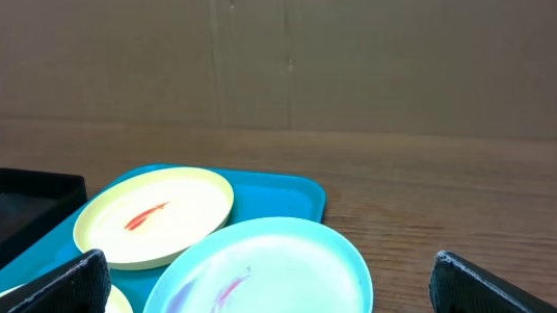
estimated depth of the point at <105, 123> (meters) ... 0.754
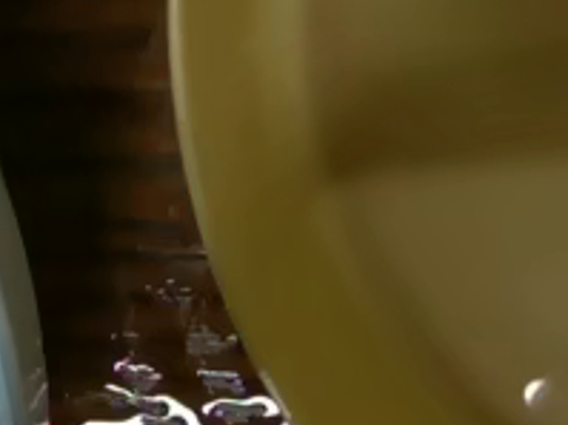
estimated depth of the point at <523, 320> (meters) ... 0.126
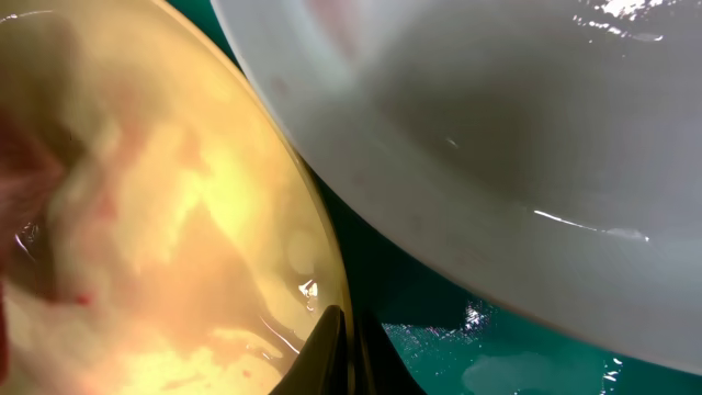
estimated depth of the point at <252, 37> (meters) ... 0.082
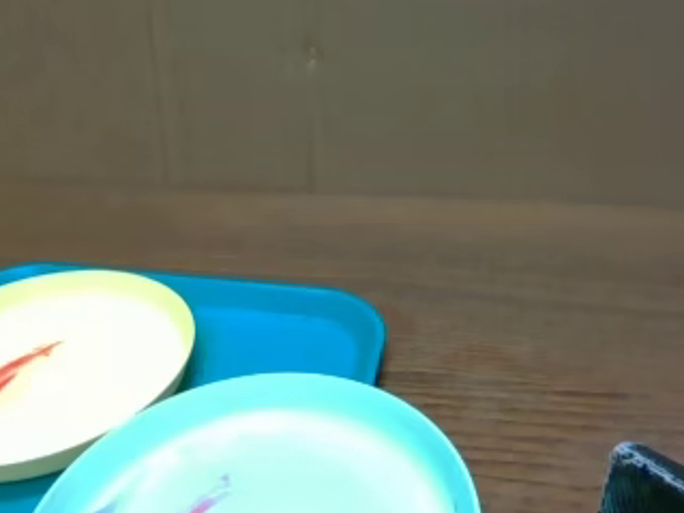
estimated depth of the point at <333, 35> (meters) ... 0.580
